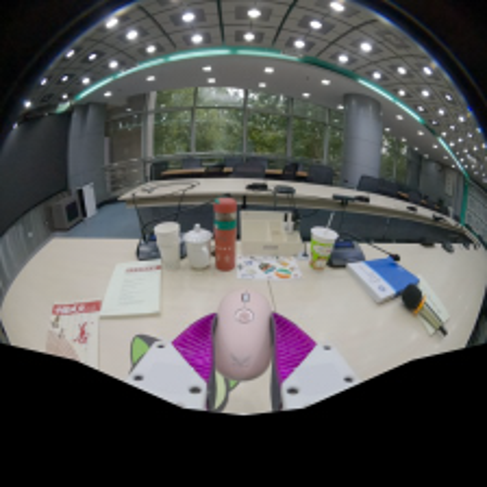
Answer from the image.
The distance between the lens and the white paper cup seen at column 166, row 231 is 21 inches.
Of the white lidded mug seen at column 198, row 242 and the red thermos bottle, the red thermos bottle is taller.
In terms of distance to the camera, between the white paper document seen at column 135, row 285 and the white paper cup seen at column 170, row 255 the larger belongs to the white paper cup.
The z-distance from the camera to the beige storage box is 28 inches.
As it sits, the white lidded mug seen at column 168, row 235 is 5 inches tall.
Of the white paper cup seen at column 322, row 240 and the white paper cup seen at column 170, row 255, the white paper cup seen at column 170, row 255 is less tall.
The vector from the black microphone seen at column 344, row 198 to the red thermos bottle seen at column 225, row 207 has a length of 61 inches.
